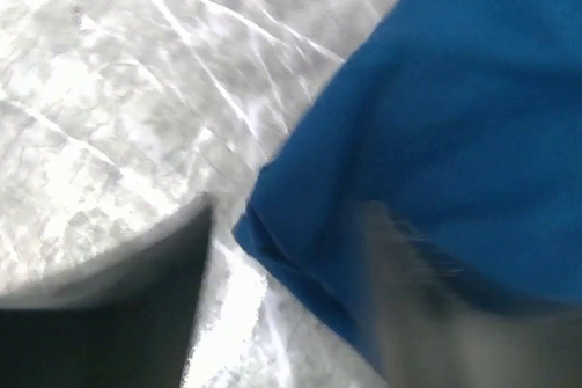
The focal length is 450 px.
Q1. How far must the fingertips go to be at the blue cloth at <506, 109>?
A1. 11.1 centimetres

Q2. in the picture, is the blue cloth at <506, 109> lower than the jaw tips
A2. no

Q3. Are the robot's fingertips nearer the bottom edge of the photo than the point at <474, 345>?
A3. no

